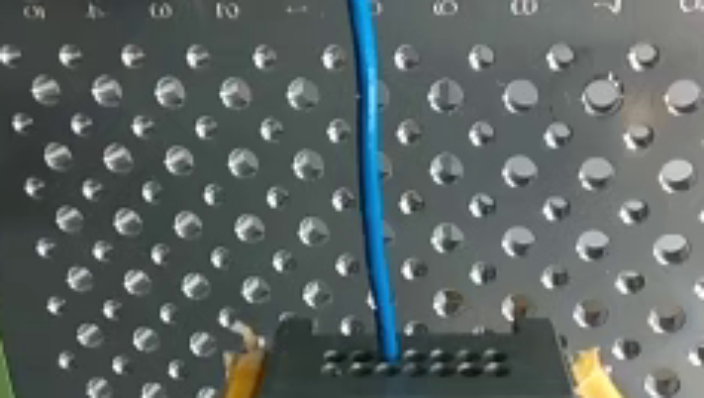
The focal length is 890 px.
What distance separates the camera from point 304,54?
247mm

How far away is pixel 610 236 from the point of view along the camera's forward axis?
23.6 centimetres

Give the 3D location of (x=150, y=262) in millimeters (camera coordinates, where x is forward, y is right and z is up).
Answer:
(282, -63, -20)

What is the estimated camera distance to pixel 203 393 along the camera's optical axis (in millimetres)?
293

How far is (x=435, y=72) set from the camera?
23.7 centimetres

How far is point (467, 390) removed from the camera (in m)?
0.110

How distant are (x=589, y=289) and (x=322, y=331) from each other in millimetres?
82

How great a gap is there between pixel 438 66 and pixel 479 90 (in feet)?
0.041

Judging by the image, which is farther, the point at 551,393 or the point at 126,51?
the point at 126,51

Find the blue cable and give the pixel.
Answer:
(369, 132)

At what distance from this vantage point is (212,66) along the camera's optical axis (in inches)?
10.06

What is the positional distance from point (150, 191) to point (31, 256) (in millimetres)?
50

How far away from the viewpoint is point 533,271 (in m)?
0.245

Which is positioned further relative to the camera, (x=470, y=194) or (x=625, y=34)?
(x=470, y=194)

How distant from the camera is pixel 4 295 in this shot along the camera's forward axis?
0.302 metres

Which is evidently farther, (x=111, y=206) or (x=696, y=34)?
(x=111, y=206)

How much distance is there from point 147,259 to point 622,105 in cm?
15.0

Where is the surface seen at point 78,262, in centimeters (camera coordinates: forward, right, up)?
(28.9, -8.7, -2.1)
